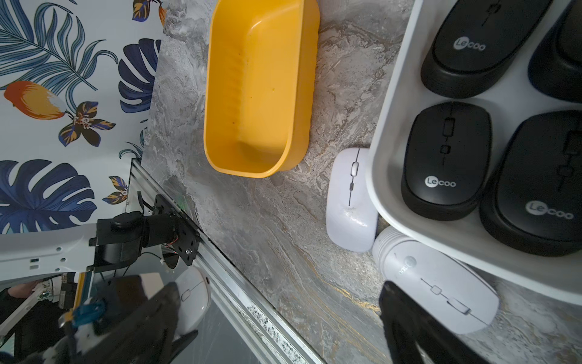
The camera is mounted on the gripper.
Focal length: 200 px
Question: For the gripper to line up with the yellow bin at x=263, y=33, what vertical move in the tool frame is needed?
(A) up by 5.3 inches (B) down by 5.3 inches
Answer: A

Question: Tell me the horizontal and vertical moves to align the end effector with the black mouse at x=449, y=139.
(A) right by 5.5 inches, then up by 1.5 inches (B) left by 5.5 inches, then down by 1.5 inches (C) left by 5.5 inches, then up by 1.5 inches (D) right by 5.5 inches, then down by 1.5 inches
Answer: A

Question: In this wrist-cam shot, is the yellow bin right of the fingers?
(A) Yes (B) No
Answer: B

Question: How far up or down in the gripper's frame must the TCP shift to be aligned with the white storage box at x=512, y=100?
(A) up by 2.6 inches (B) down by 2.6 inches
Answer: A

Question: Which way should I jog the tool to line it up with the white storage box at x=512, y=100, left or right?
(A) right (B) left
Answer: A

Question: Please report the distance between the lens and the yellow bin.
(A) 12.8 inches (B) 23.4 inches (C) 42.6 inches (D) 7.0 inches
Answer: A

